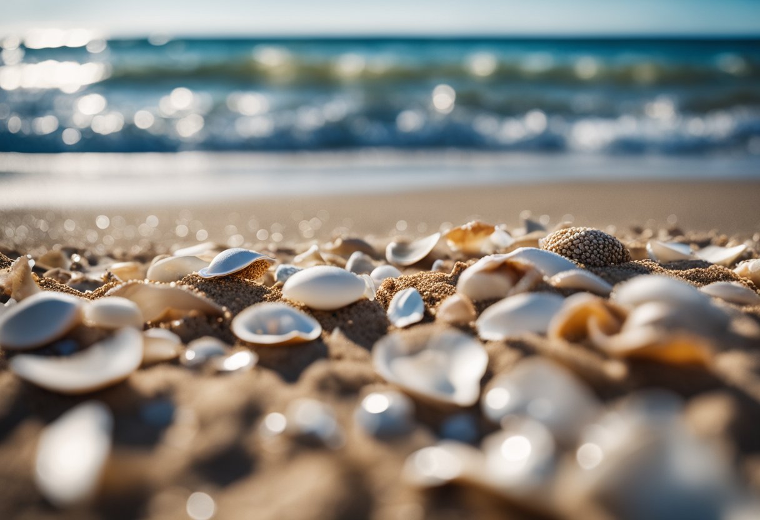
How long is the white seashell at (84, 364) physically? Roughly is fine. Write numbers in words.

forty-two millimetres

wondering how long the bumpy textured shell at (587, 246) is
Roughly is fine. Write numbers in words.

forty millimetres

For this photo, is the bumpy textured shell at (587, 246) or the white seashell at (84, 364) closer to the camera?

the white seashell

